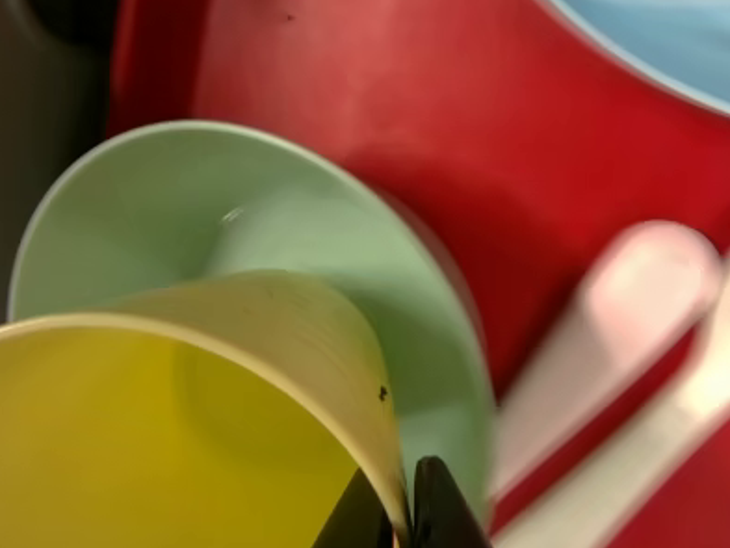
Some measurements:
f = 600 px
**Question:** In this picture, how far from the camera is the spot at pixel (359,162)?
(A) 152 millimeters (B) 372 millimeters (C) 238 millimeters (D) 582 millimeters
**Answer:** A

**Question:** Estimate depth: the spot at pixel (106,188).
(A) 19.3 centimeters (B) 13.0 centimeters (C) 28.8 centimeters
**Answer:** B

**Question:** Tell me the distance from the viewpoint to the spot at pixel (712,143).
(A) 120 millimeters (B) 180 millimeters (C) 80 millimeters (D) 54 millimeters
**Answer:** A

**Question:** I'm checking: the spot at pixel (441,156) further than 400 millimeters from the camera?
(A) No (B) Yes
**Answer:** A

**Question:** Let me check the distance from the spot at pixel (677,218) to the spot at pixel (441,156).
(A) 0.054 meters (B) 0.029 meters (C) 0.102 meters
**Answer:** A

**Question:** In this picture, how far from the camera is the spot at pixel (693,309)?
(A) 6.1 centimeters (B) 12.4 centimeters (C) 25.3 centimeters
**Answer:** B

